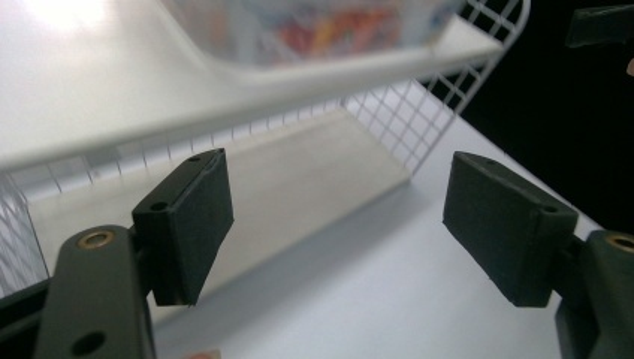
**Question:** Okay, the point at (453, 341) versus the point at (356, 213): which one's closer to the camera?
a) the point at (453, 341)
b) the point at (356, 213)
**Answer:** a)

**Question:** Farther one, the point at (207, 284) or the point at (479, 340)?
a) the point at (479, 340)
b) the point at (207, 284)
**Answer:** a)

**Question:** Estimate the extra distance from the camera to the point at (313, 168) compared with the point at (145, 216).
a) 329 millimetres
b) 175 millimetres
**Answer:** a)

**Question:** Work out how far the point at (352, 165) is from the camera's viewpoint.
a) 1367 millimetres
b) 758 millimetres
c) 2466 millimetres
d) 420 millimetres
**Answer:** d)

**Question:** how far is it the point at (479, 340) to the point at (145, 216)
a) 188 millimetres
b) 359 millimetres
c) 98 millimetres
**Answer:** b)

